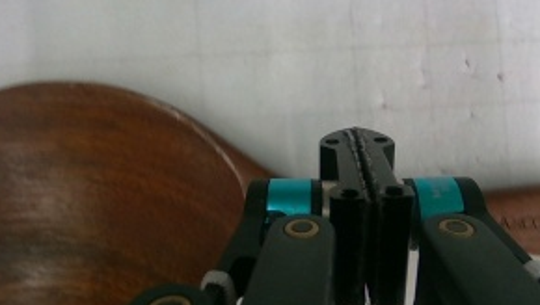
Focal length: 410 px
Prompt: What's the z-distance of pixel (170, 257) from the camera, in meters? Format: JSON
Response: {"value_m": 0.120}

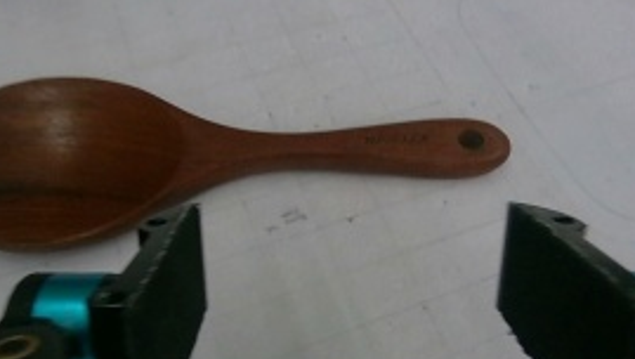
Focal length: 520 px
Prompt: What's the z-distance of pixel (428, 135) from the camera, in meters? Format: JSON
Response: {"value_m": 0.198}

